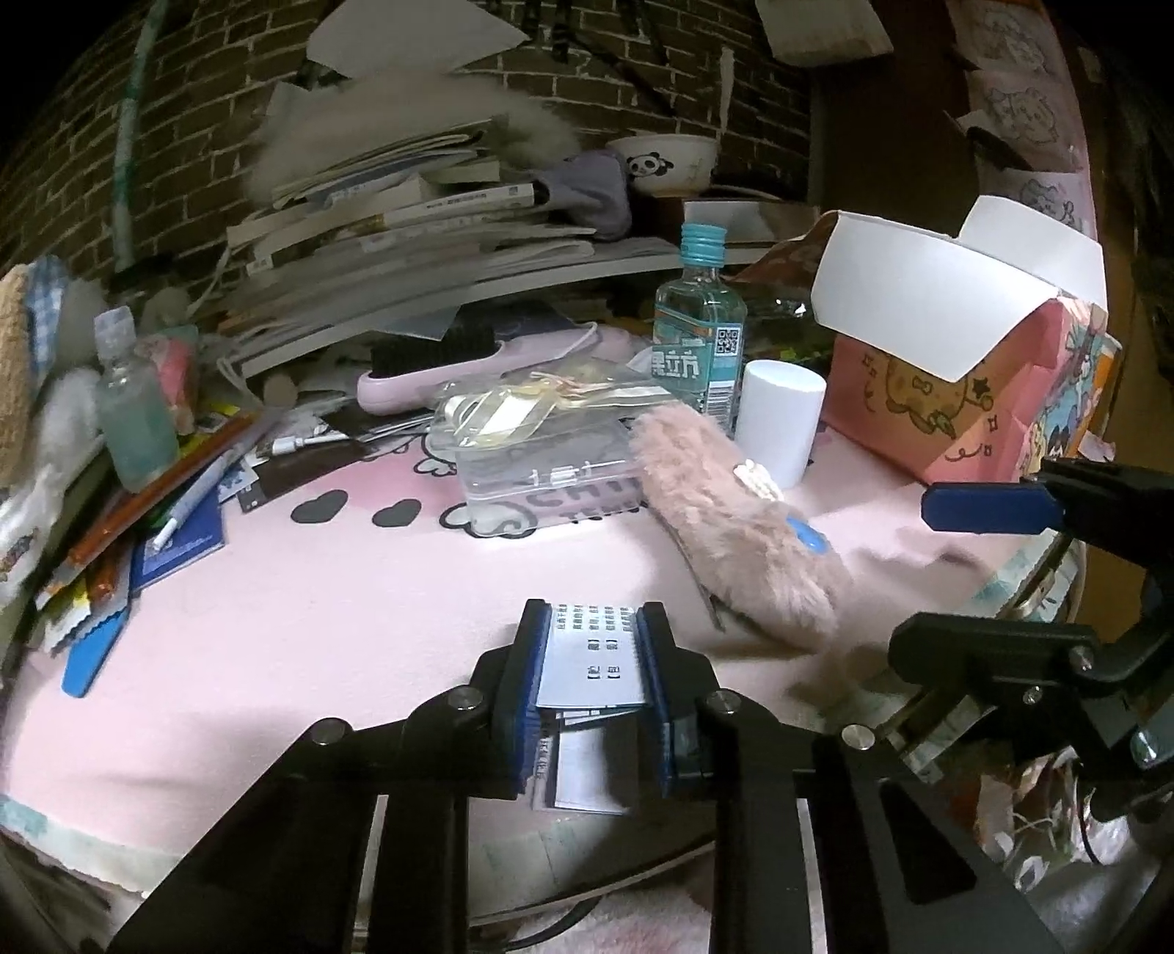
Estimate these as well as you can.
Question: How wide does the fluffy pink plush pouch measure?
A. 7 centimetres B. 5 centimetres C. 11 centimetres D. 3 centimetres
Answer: D

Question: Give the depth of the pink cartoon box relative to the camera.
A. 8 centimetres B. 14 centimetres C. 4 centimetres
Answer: B

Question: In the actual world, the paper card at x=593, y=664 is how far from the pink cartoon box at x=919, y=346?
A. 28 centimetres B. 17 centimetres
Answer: B

